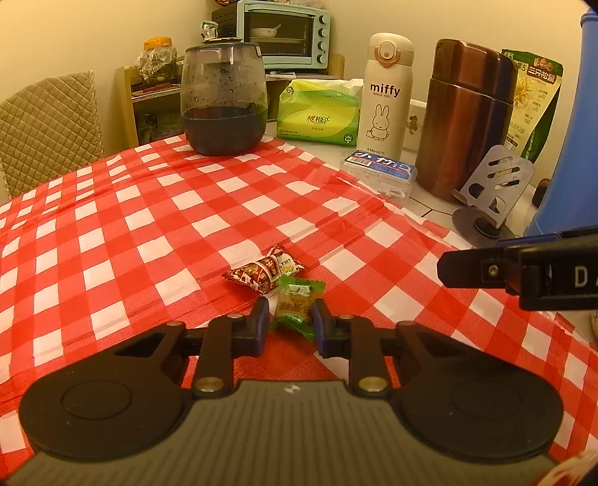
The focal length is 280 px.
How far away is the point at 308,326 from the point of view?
147 millimetres

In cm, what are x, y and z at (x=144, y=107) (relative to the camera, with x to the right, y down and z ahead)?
(-60.5, -52.9, 94.7)

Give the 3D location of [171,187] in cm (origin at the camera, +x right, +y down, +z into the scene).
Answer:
(-13.6, -5.4, 29.3)

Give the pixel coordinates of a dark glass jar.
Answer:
(223,101)

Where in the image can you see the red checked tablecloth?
[150,224]

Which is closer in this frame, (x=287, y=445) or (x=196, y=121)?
(x=287, y=445)

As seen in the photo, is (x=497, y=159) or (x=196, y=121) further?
(x=196, y=121)

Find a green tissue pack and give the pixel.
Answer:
(318, 116)

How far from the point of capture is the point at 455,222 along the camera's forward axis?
10.44 inches

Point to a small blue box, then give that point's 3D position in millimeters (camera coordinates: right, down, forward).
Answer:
(379, 170), at (96, -70, 286)

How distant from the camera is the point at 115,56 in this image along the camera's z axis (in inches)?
30.78

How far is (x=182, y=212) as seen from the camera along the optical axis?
0.256 m

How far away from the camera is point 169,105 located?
104.6 cm

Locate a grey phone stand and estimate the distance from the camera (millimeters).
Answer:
[490,194], 217 millimeters

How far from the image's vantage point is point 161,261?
20.1cm

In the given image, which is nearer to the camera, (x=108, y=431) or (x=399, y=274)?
(x=108, y=431)

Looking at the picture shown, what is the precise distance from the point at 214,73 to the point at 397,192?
269 millimetres

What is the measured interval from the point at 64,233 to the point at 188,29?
1146 mm

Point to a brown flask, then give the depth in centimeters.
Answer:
(467, 116), 24.8 centimeters

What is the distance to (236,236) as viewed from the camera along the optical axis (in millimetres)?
228

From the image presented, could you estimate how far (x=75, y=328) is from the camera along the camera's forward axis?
0.459 ft

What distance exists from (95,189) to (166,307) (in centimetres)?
24.6

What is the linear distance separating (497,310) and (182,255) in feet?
0.827
